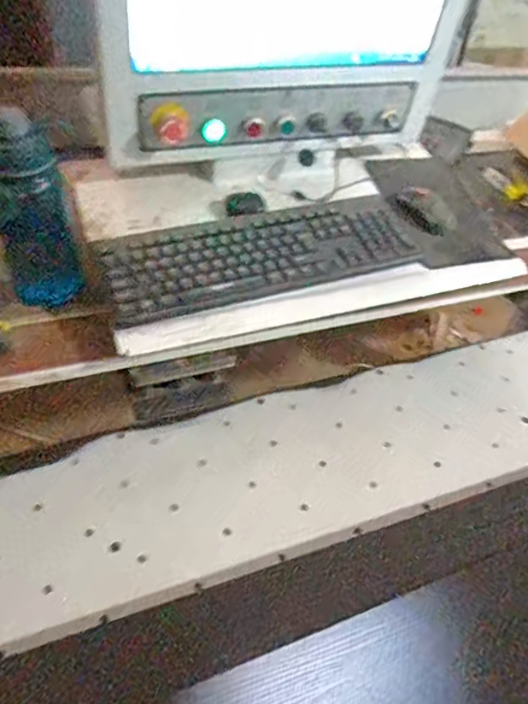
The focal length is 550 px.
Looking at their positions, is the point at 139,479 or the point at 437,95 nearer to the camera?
the point at 139,479

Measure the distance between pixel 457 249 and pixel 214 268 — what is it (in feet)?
1.224

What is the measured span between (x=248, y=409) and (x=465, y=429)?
317mm

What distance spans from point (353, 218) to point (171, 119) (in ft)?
0.927

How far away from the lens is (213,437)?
73.2 centimetres

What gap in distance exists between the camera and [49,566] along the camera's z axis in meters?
0.599

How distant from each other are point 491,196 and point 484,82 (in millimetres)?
845

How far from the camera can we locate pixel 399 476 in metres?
0.733

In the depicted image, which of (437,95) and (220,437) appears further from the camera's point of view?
(437,95)

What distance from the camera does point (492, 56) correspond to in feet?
7.045

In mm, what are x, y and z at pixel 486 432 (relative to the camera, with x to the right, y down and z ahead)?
(325, 118, 800)

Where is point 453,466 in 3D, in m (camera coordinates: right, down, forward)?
(0.259, 0.157, 0.749)

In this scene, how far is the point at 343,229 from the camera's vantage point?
773 mm

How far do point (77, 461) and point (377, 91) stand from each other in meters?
0.655

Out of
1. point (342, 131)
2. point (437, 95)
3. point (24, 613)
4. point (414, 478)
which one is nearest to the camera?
point (24, 613)

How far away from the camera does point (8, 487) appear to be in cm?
66.1

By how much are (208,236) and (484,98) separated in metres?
1.373

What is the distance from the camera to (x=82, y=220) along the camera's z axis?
2.443 feet

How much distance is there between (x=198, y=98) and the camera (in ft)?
2.321

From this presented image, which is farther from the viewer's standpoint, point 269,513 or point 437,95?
point 437,95

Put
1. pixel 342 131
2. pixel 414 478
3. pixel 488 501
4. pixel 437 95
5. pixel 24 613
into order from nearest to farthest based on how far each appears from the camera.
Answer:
pixel 24 613 < pixel 488 501 < pixel 414 478 < pixel 342 131 < pixel 437 95

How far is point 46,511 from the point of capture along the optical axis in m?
0.646

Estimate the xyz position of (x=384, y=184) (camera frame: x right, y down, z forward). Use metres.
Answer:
(0.200, -0.280, 0.914)
